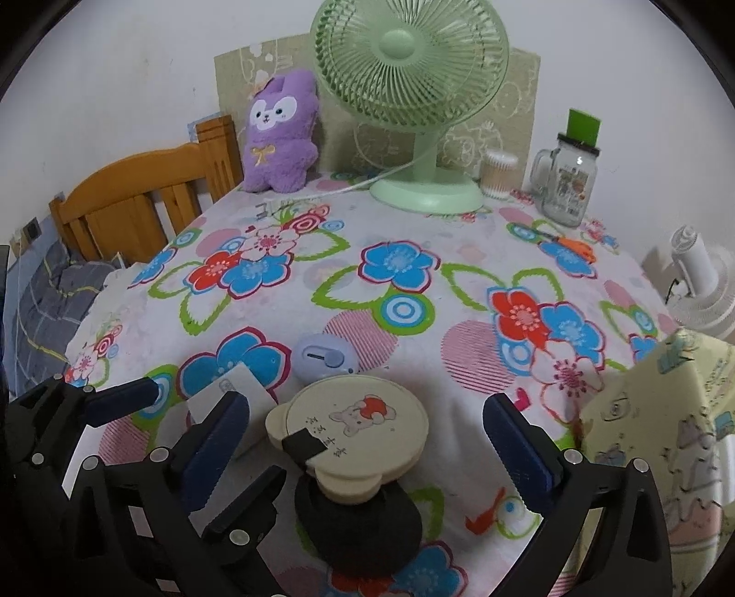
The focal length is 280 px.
**Question:** If I drew a straight line from the spot at (329,522) to the spot at (131,269), how long would it be, in cm? Number only.
**Answer:** 54.3

**Question:** Is the spot at (432,182) less than 77 cm from the camera?
**Answer:** yes

**Question:** How far into the scene is the spot at (546,231), counting from the camera, in cm? Number only.
**Answer:** 32.6

